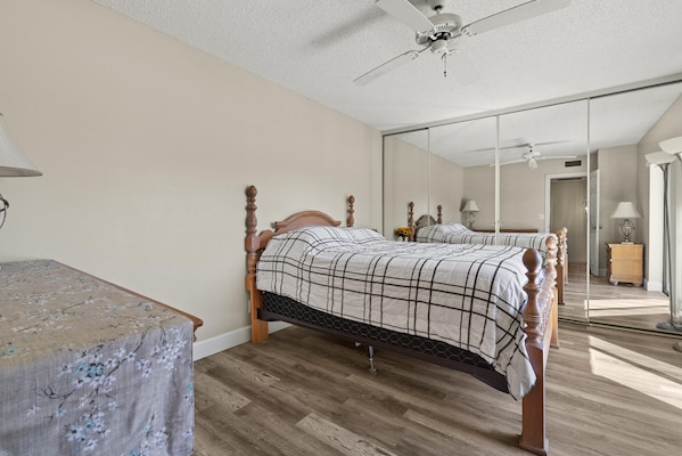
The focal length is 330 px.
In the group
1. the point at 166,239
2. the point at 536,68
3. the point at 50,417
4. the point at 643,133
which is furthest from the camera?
the point at 643,133

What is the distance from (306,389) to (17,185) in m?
1.95

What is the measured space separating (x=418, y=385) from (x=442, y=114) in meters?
3.05

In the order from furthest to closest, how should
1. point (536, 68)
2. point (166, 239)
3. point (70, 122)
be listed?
point (536, 68) > point (166, 239) > point (70, 122)

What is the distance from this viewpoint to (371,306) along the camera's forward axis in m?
2.07

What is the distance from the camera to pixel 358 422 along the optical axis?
1730 millimetres

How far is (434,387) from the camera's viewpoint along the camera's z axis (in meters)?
2.10

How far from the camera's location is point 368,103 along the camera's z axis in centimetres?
358

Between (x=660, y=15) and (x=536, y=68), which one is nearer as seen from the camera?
(x=660, y=15)

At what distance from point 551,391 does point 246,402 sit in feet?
6.08

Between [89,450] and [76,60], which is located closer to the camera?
[89,450]

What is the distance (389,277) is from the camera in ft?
6.63

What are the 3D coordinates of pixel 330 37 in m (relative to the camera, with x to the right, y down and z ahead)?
(-0.07, -1.36, 2.33)

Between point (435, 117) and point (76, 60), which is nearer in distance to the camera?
point (76, 60)

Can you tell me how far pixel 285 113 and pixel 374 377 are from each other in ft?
8.08

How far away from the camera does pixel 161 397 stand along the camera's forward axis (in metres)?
0.72

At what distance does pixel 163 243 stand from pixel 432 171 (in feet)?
10.8

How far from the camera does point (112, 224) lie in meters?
2.04

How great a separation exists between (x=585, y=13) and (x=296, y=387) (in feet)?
9.68

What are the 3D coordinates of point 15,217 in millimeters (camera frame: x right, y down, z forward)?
(-1679, -56, 1688)

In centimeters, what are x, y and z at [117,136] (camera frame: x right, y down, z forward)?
(-141, -58, 206)

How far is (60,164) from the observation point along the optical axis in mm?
1842

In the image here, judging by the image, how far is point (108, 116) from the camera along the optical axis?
2.03 m
